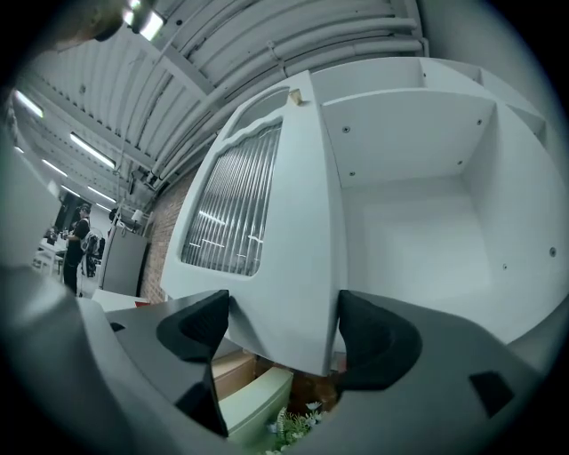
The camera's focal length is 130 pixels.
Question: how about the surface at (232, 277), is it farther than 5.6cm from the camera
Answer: yes

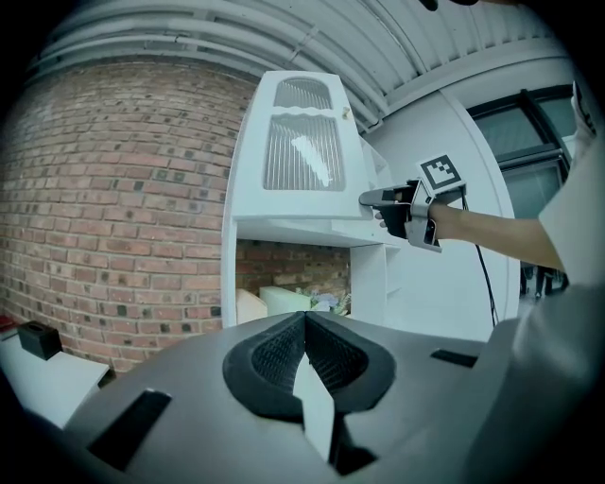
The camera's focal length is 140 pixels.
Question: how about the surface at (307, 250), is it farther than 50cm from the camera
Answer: yes

